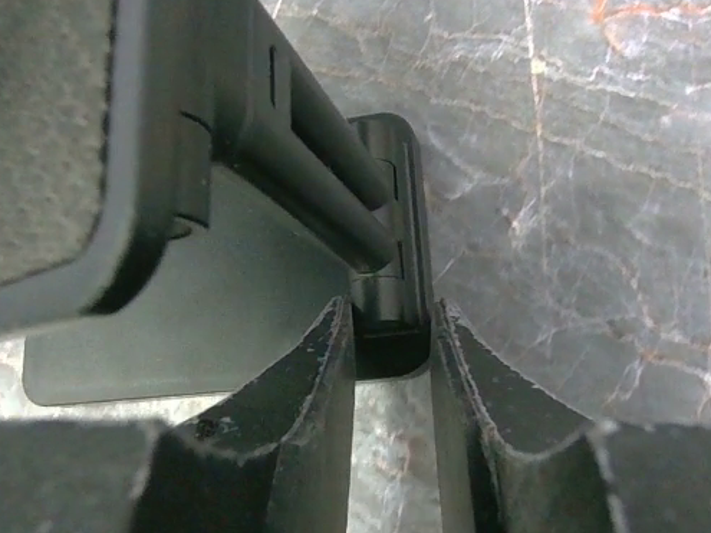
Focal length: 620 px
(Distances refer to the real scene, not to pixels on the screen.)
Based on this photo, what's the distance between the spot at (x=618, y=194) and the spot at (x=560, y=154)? 1.8 cm or so.
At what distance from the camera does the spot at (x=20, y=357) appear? 19.7 cm.
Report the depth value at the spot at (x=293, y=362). Roughly 10.2 cm from the viewpoint.
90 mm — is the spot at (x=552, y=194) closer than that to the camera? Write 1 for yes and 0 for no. 0
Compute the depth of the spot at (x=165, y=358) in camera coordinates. The spot at (x=165, y=358) sits about 17.5 cm away.
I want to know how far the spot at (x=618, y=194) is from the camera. 15.0 cm from the camera.
